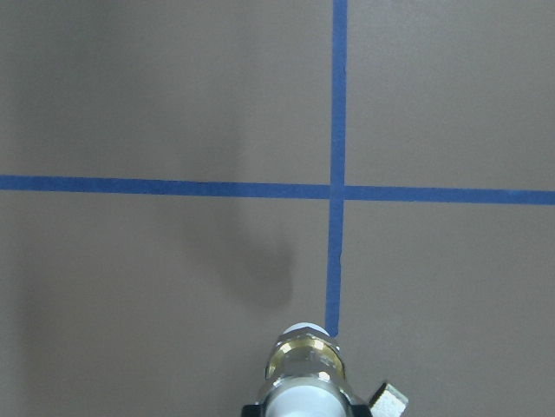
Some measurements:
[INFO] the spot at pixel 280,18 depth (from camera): 27.6 cm.
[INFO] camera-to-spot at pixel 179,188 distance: 28.0 cm.
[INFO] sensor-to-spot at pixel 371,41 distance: 27.8 cm.
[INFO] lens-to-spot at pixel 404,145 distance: 28.3 cm.
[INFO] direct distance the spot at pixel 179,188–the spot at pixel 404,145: 16.0 cm.
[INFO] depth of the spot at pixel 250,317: 28.6 cm.
